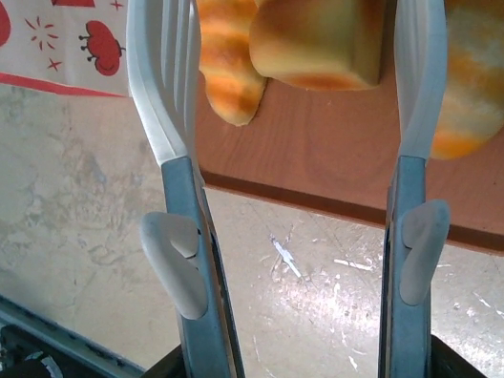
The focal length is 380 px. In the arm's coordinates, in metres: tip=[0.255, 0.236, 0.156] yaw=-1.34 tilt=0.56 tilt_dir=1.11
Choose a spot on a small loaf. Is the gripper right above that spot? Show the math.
Small loaf: pixel (321, 45)
Where the gripper would land: (418, 249)
Offset right in the picture: about -0.031 m
Offset up in the picture: about 0.102 m
Picture right, in the arm's axes = (cos(yaw), sin(yaw)) = (cos(-1.34), sin(-1.34)) = (0.229, -0.973)
Picture up, in the arm's axes = (-sin(yaw), cos(yaw)) = (0.973, 0.229)
Move = offset right * picture right + offset up * picture up = -0.031 * (0.229, -0.973) + 0.102 * (0.973, 0.229) = (0.092, 0.054) m
Goal = tip + move = (0.255, 0.236) + (0.092, 0.054) = (0.347, 0.290) m
Length of the move = sqrt(0.092^2 + 0.054^2) = 0.107 m
Lined up (within 0.02 m)? 0.107 >= 0.02, so no
